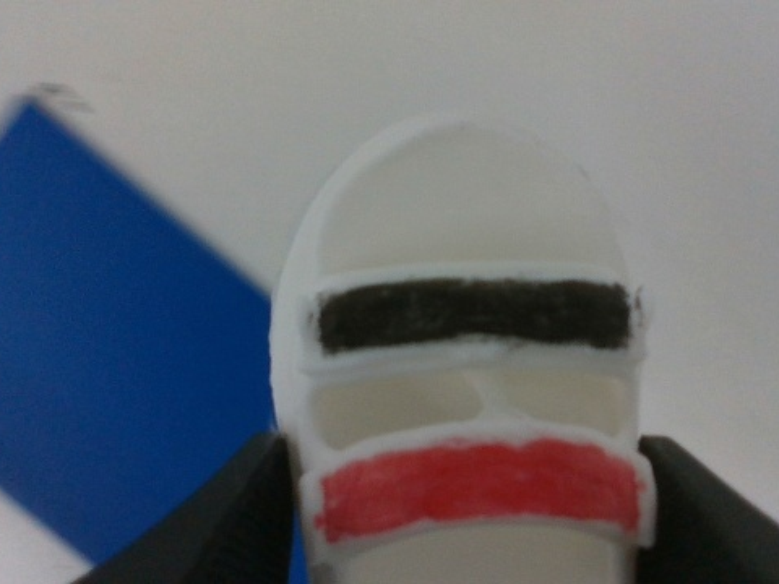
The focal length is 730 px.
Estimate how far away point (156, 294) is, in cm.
22.0
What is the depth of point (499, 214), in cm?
10.4
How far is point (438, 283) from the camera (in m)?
0.094
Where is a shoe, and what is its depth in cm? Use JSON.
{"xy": [464, 404], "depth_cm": 9.3}
